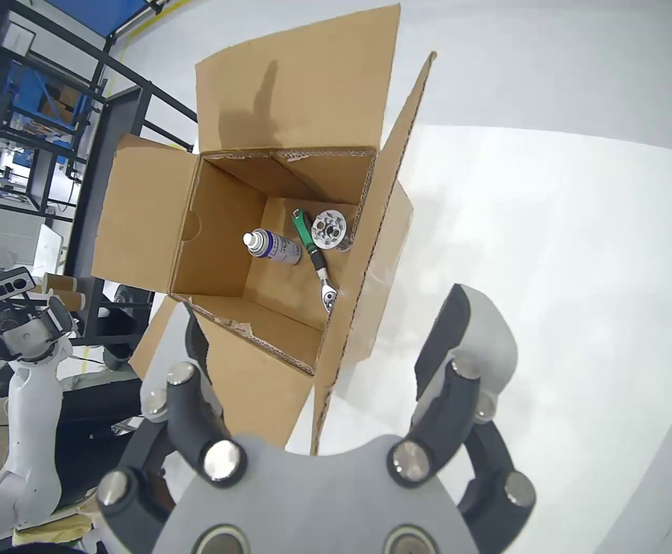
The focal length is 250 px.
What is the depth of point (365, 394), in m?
0.391
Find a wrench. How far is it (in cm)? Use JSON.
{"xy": [314, 258], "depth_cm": 42.3}
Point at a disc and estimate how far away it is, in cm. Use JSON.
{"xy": [330, 228], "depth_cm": 38.4}
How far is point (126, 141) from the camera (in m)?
0.366
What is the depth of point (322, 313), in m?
0.431
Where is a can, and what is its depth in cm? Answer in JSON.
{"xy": [274, 246], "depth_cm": 39.6}
